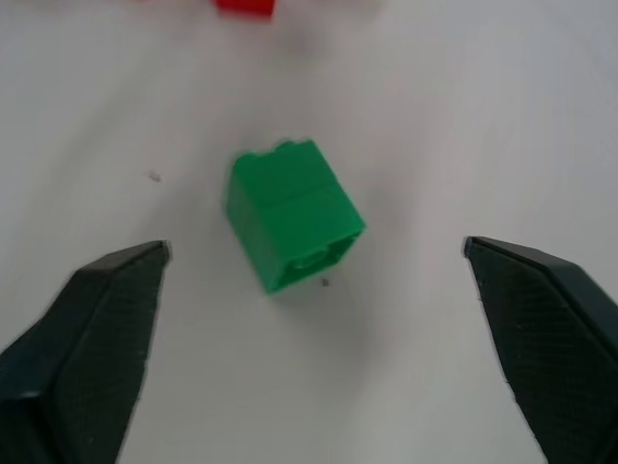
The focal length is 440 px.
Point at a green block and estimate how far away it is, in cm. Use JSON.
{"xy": [291, 215], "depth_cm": 13.6}
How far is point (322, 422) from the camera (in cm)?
13.6
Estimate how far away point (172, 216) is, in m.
0.16
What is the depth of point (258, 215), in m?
0.13
